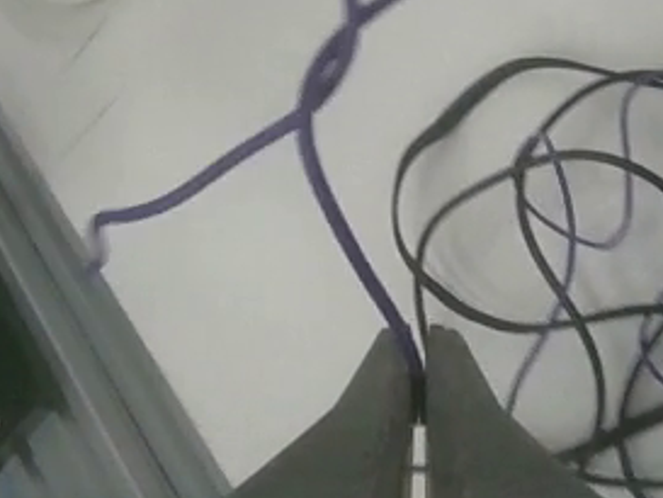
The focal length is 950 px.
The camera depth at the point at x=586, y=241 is 32 cm.
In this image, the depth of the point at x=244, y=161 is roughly 41 cm.
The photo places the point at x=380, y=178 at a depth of 37 cm.
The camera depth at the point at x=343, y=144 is 39 cm.
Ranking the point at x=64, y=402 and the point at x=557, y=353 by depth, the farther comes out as the point at x=64, y=402.
